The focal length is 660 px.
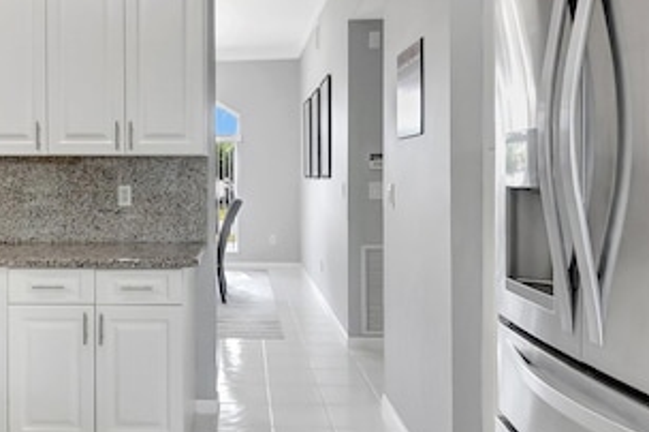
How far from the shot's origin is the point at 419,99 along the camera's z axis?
112 inches

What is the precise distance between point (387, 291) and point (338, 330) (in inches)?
83.4

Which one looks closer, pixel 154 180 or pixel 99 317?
pixel 99 317

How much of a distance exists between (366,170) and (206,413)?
2.32m

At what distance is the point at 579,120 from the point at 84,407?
231 cm

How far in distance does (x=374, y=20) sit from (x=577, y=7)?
3.80 meters

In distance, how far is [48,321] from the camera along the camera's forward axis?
271cm

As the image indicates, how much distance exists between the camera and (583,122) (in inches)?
50.2

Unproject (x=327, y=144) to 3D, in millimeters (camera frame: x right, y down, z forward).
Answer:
(-1, -653, 6012)

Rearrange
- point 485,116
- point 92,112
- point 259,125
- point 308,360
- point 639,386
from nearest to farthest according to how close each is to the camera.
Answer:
point 639,386
point 485,116
point 92,112
point 308,360
point 259,125

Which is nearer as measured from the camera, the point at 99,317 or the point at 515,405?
the point at 515,405

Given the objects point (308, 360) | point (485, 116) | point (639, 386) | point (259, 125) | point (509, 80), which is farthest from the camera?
point (259, 125)

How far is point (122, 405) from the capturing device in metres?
2.77

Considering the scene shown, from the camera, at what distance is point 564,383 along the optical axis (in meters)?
1.42

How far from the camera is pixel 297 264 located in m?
9.09

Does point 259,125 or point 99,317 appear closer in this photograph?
point 99,317

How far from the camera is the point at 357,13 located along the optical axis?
15.6 ft

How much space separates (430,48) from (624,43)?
158 cm

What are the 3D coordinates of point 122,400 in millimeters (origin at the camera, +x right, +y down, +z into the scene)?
(-869, 787, 2772)

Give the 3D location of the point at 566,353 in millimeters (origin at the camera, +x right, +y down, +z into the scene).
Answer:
(466, 269, 1424)

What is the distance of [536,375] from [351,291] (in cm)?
361

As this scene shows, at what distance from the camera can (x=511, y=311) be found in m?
1.69

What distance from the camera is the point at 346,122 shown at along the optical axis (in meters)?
5.06
